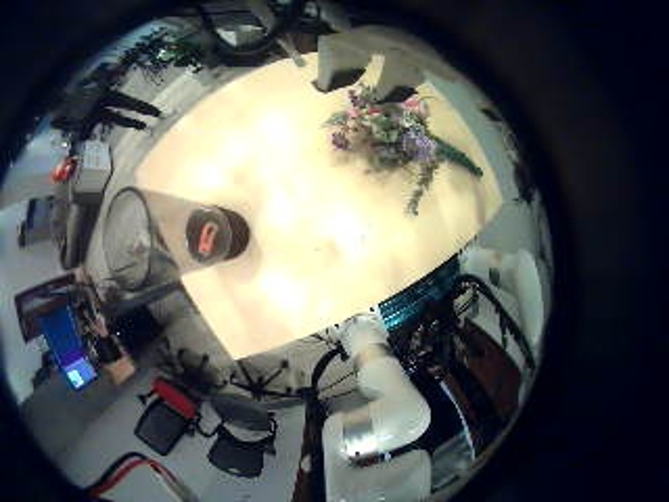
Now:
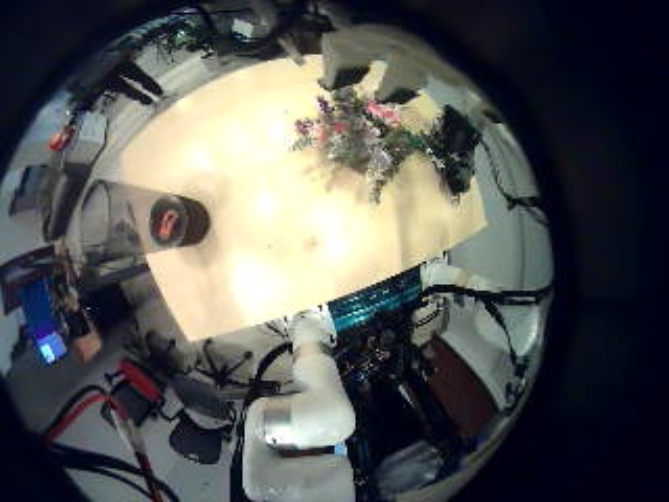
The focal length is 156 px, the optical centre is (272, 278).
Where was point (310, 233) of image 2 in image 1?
[350, 234]
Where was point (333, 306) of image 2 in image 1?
[384, 306]
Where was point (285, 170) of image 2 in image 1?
[319, 171]
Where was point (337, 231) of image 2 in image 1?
[381, 227]
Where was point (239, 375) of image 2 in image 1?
[276, 385]
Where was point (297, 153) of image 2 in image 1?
[326, 153]
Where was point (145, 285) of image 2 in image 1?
[175, 303]
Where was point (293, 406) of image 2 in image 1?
[373, 415]
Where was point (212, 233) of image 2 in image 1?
[252, 244]
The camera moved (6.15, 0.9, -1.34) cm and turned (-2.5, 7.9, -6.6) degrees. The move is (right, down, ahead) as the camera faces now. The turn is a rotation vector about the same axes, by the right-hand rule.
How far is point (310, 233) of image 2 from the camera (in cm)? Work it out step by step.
In image 1: (350, 234)
Lens distortion: too large to triangulate
Estimated depth ≈ 34.4 cm
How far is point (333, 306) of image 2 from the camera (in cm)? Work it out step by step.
In image 1: (384, 306)
Lens distortion: too large to triangulate
Estimated depth ≈ 44.2 cm
